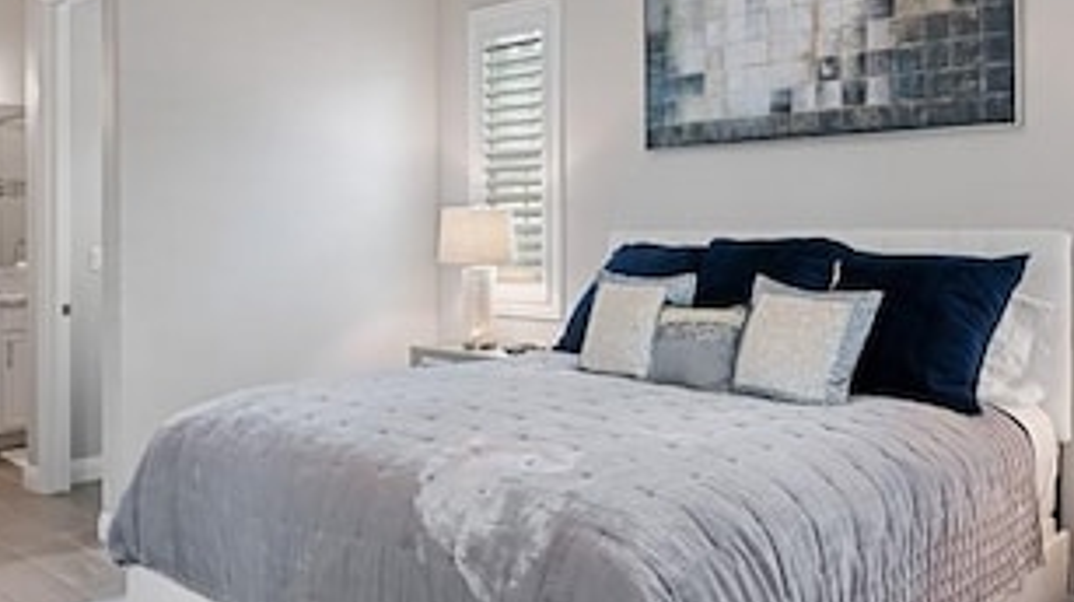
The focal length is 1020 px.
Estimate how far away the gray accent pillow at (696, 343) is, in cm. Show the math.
Edge pixels: (652, 347), (738, 347)
Actual size ≈ 27.4 cm
Size in the image = 738 − 652 = 86 px
Depth = focal length × actual size ÷ size in the image = 1020 × 27.4 ÷ 86 = 325.0 cm
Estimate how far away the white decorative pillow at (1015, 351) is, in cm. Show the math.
Edge pixels: (1019, 294), (1012, 409)
Actual size ≈ 37.4 cm
Size in the image = √((1019 − 1012)² + (409 − 294)²) = 115 px
Depth = focal length × actual size ÷ size in the image = 1020 × 37.4 ÷ 115 = 331.7 cm
